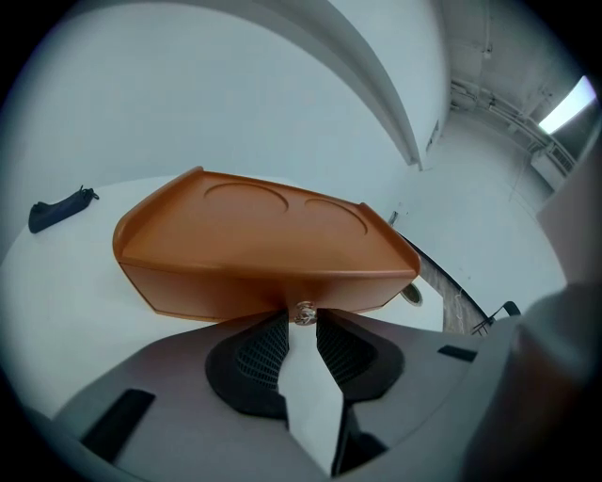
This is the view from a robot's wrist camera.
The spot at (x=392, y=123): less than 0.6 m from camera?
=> no
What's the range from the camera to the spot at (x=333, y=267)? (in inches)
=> approx. 4.3 in
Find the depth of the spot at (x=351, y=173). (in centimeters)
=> approx. 108.0 cm
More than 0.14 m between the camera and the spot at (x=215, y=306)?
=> no
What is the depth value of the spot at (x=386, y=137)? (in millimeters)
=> approx. 1046 mm
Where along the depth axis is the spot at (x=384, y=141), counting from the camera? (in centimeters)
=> approx. 106.7 cm
